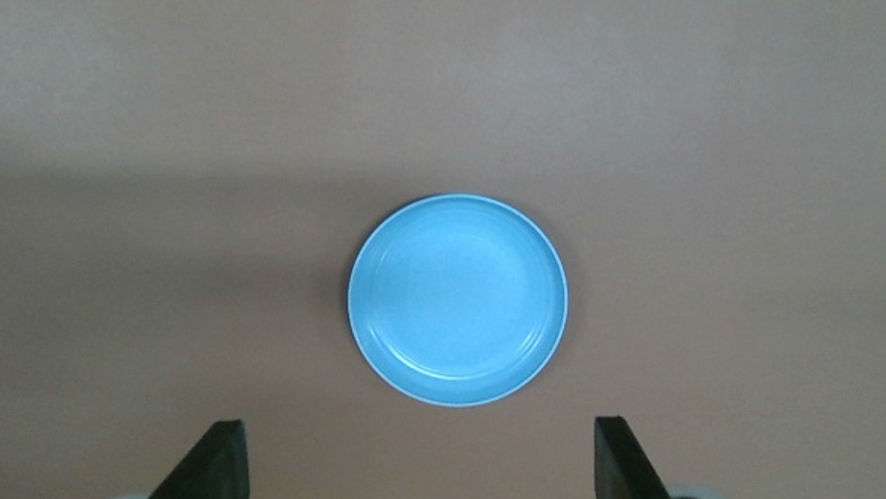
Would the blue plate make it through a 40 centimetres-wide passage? yes
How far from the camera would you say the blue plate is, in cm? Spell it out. fifty-five centimetres
